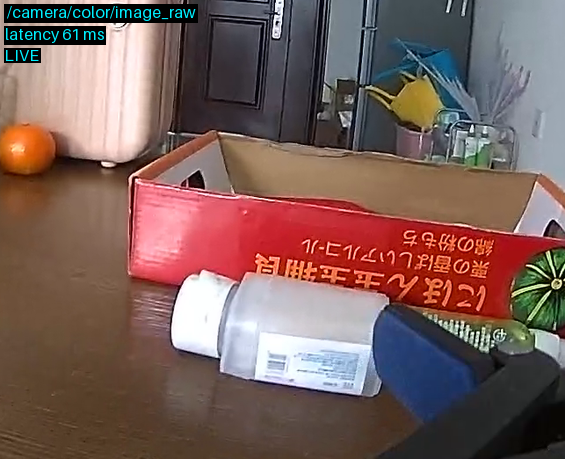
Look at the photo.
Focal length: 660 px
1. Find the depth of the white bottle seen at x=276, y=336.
32.7 cm
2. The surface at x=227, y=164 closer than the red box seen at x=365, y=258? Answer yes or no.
no
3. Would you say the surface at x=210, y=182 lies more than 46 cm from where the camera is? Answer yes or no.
yes
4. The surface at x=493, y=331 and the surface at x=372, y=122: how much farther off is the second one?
296.2 cm
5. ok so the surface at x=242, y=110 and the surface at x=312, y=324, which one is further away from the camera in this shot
the surface at x=242, y=110
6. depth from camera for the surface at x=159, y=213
43.1 cm
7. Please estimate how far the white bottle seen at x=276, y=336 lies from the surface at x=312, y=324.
2.0 cm
